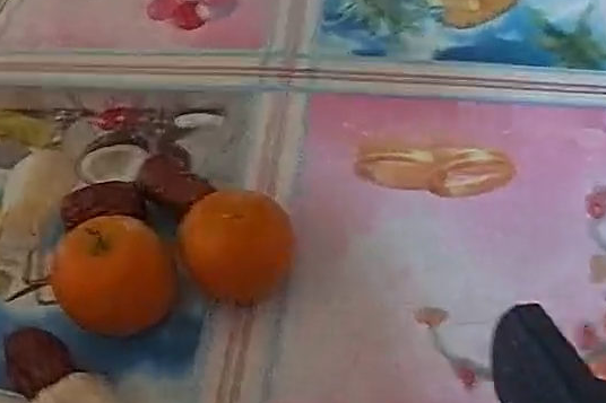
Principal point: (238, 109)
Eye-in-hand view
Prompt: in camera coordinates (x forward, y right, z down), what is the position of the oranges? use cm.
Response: [18.0, -3.1, 4.2]

